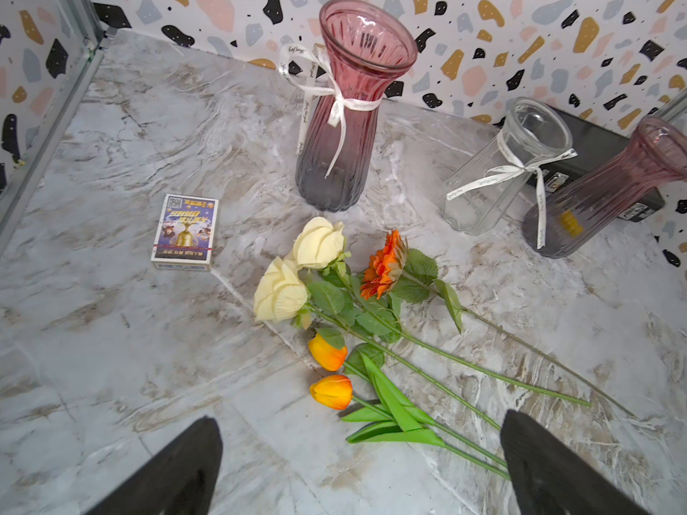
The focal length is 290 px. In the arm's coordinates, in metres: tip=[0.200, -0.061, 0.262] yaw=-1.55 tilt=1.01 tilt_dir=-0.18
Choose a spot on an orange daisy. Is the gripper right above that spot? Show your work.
Orange daisy: pixel (382, 273)
Going straight down, the gripper lands at: (290, 436)
Offset right in the picture ≈ 0.086 m
Offset up in the picture ≈ 0.160 m
Picture right, in the arm's axes = (cos(yaw), sin(yaw)) = (cos(-1.55), sin(-1.55)) = (0.021, -1.000)
Picture up, in the arm's axes = (-sin(yaw), cos(yaw)) = (1.000, 0.021)
Move = offset right · picture right + offset up · picture up = 0.086 · (0.021, -1.000) + 0.160 · (1.000, 0.021) = (0.162, -0.083) m
New position = tip + move = (0.200, -0.061) + (0.162, -0.083) = (0.362, -0.144) m
Distance to move = √(0.162² + (-0.083)²) = 0.182 m
Lined up (within 0.02 m)? 0.182 ≥ 0.02, so no
